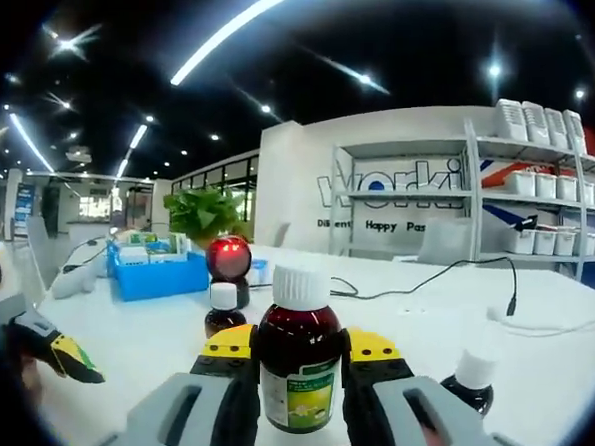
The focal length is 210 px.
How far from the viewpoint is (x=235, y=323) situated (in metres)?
0.191

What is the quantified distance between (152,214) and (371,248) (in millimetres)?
6251

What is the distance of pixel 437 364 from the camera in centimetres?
17.1

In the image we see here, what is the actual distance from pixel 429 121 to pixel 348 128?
1149mm

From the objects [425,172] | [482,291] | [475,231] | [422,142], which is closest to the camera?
[482,291]

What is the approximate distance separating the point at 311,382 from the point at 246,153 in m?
4.738

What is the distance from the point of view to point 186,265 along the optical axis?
0.415 m

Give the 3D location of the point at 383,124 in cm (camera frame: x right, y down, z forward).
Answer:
(113.4, -132.6, 245.1)

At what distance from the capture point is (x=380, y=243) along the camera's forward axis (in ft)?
7.905

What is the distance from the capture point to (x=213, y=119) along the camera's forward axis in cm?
344.4

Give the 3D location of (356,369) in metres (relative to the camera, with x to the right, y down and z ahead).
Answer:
(0.021, 0.055, 0.063)

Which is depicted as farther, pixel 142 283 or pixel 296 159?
pixel 296 159

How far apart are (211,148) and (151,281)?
4.925m

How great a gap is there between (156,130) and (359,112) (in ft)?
13.244

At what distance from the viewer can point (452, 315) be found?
293 millimetres

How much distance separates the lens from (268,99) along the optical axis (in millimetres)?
2913

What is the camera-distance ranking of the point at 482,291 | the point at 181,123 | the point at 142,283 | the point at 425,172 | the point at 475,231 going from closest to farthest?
the point at 142,283
the point at 482,291
the point at 475,231
the point at 425,172
the point at 181,123

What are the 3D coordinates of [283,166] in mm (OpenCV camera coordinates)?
(-209, -828, 3035)

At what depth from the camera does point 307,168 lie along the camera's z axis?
10.023ft

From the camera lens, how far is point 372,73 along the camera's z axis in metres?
2.097

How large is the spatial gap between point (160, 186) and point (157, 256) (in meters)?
6.832

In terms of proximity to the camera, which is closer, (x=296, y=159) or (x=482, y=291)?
(x=482, y=291)

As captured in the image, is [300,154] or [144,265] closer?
[144,265]
